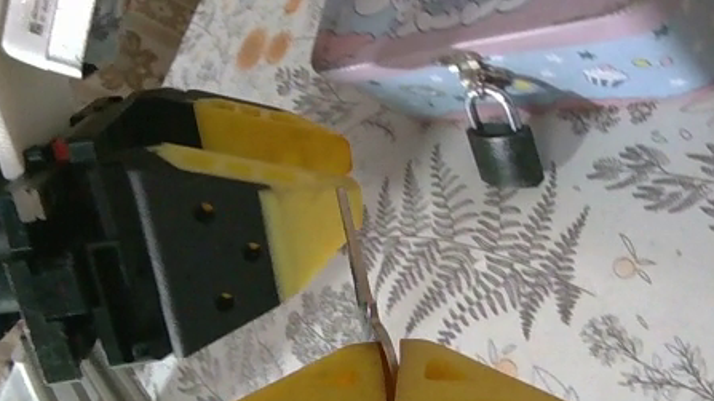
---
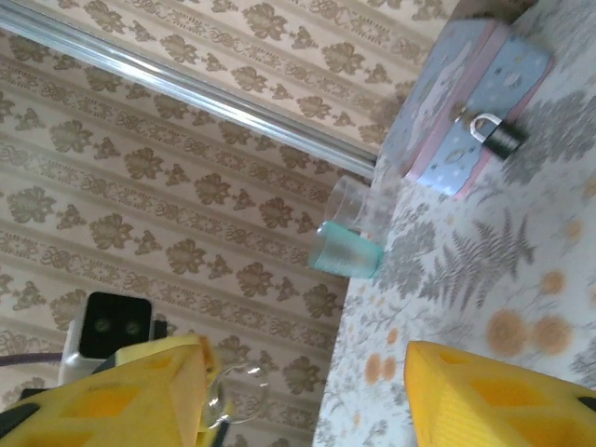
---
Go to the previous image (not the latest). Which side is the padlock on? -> right
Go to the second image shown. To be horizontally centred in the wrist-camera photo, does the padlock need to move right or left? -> left
